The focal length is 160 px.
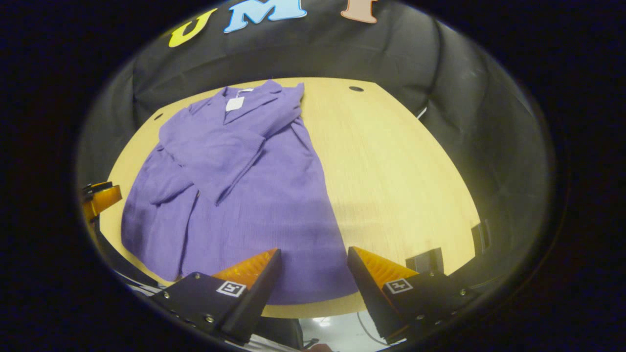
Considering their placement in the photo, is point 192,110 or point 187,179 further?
point 192,110

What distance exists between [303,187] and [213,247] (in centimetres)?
12.8

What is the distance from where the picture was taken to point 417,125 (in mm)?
297

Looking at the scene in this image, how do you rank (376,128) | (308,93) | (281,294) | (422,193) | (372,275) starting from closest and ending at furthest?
(372,275) < (281,294) < (422,193) < (376,128) < (308,93)

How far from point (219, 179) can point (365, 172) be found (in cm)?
19.0

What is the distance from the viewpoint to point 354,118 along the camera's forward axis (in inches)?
11.13

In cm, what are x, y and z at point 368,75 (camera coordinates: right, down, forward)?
(24.0, -54.2, 46.5)

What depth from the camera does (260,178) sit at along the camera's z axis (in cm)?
18.5

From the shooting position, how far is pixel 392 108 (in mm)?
331

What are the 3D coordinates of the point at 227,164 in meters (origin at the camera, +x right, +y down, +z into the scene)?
(-0.103, -0.039, 0.183)

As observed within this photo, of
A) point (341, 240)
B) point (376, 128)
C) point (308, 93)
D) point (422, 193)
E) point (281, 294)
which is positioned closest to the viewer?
point (281, 294)

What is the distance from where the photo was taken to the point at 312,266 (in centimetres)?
13.8

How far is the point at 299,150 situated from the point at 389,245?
179 mm

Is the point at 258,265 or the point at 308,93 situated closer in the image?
the point at 258,265

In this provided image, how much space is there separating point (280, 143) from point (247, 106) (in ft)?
0.69

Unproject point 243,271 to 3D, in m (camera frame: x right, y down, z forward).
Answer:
(-0.046, 0.063, 0.093)

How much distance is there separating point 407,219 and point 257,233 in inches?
6.95

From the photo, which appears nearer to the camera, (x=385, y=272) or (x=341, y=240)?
(x=385, y=272)

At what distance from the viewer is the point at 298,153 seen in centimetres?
21.1

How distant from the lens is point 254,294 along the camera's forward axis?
67 mm

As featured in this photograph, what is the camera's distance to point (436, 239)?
0.513 ft

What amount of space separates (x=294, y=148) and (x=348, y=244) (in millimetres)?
157

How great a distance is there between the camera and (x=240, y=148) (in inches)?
7.64
